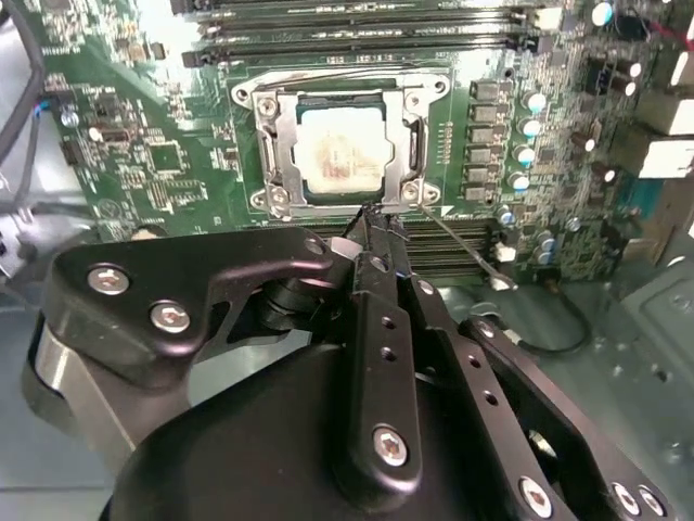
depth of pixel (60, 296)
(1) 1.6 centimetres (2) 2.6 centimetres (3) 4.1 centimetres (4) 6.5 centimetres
(4) 6.5 centimetres
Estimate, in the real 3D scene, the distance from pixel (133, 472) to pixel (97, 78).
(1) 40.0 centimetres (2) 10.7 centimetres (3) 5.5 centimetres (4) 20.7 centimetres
(4) 20.7 centimetres
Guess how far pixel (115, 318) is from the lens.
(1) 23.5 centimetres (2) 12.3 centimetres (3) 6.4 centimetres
(3) 6.4 centimetres
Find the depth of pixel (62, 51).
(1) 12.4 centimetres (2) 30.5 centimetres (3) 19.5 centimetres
(3) 19.5 centimetres
